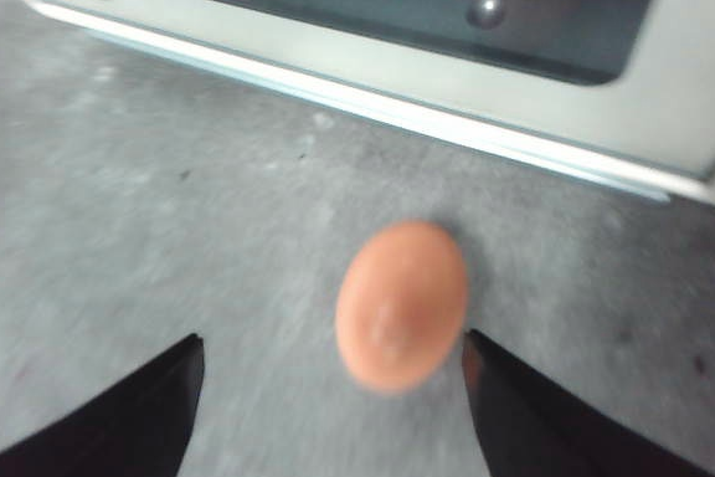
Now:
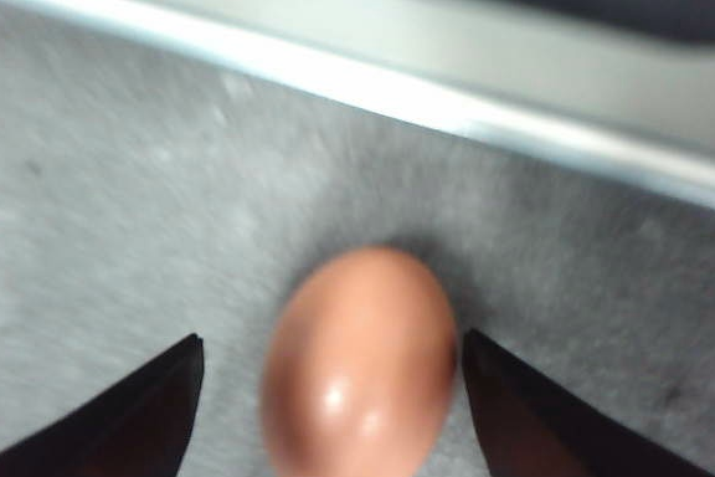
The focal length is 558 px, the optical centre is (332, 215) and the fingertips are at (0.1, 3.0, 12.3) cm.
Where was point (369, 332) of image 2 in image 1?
[406, 273]
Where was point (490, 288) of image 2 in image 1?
[497, 260]
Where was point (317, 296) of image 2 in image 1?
[370, 259]
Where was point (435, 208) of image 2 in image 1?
[459, 204]
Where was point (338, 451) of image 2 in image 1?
[385, 347]
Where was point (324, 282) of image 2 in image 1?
[376, 249]
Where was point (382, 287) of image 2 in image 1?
[417, 245]
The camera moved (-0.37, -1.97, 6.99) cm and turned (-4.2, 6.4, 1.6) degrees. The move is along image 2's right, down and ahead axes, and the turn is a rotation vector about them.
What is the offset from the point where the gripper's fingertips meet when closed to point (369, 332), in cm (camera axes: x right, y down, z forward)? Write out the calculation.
Match in image 1: (406, 273)
Lens distortion: small
With the camera's turn undone = (406, 273) rotated by (4.2, -6.4, -1.6) degrees = (344, 230)
Disparity in y = 230 - 332 = -102 px
Pixels from centre = 230 - 215 = 15 px
Depth = (focal length * move down - pixels from centre * move ahead) / disparity = (558 * (-1.97) - 15 * 6.99) / (-102) = (-1099.26 - 104.85) / (-102) = -1204.11 / (-102) = 11.8 cm
Right of the camera = (x - centre x) * depth / focal length = (369 - 332) * 11.8 / 558 = 0.8 cm
Down from the camera = (y - centre y) * depth / focal length = (332 - 215) * 11.8 / 558 = 2.5 cm
From the fingertips = (right, down, depth) - fingertips = (0.8, 2.5, 11.8) - (0.1, 3.0, 12.3) = (0.7, -0.5, -0.5) cm
If I closed now, would that point be between the fingertips? yes
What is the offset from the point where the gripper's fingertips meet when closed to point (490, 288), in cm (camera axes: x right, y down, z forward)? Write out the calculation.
Match in image 1: (497, 260)
Lens distortion: small
With the camera's turn undone = (497, 260) rotated by (4.2, -6.4, -1.6) degrees = (431, 215)
Disparity in y = 215 - 288 = -73 px
Pixels from centre = 215 - 215 = 0 px
Depth = (focal length * move down - pixels from centre * move ahead) / disparity = (558 * (-1.97) - 0 * 6.99) / (-73) = (-1099.26 - 0) / (-73) = -1099.26 / (-73) = 15.1 cm
Right of the camera = (x - centre x) * depth / focal length = (490 - 332) * 15.1 / 558 = 4.3 cm
Down from the camera = (y - centre y) * depth / focal length = (288 - 215) * 15.1 / 558 = 2.0 cm
From the fingertips = (right, down, depth) - fingertips = (4.3, 2.0, 15.1) - (0.1, 3.0, 12.3) = (4.2, -1.0, 2.8) cm
If I closed now, would that point be between the fingertips? no
